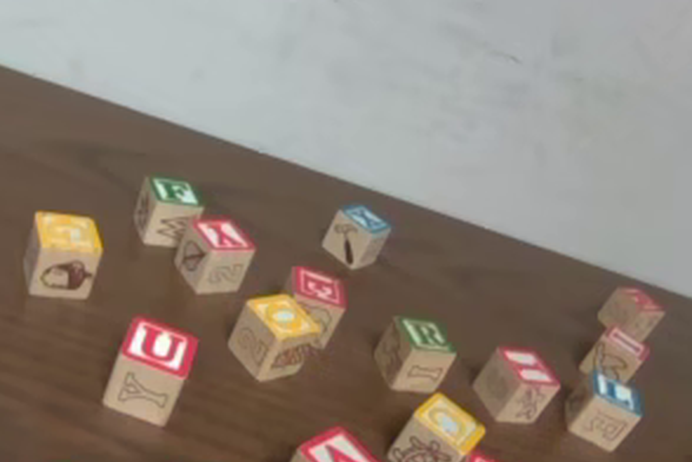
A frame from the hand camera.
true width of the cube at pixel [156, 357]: 28 mm
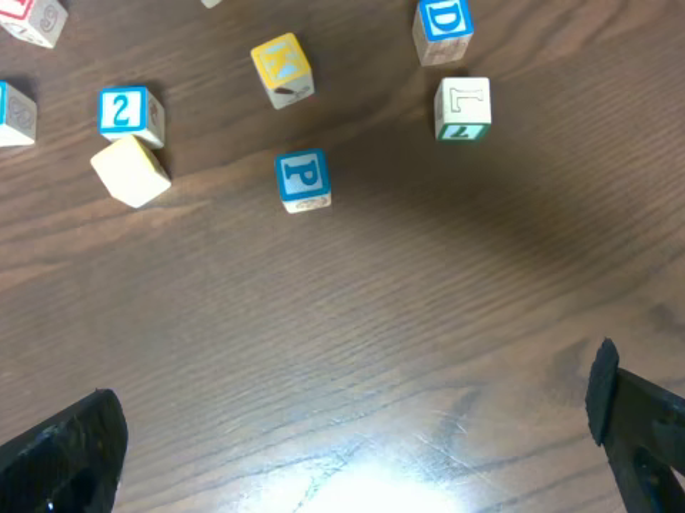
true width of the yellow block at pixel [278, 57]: 30 mm
